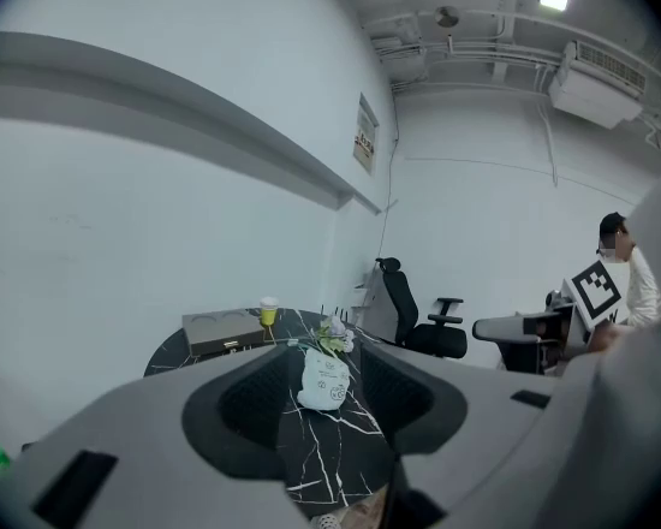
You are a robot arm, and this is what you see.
Operator: From where this photo was taken, how far away is the surface at (428, 168) (millimeters)? Just the number.
Robot: 1653
Operator: How far off is the surface at (214, 321) from the pouch seen at (325, 382) (millimeters)? Just the number.
Robot: 416
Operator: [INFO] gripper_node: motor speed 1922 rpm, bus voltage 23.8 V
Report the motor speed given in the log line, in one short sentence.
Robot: The motor speed is 1922 rpm.
Operator: How far is the surface at (232, 97) from me, looking through this camera (millimeters)? Just the number.
Robot: 384
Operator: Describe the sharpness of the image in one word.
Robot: Soft
Operator: Farther one, the pouch seen at (325, 382) or the surface at (214, 321)?
Robot: surface at (214, 321)
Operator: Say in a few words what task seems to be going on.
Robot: Gripping a white bag on a table
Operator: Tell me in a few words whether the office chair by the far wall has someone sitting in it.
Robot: No, that chair is empty.
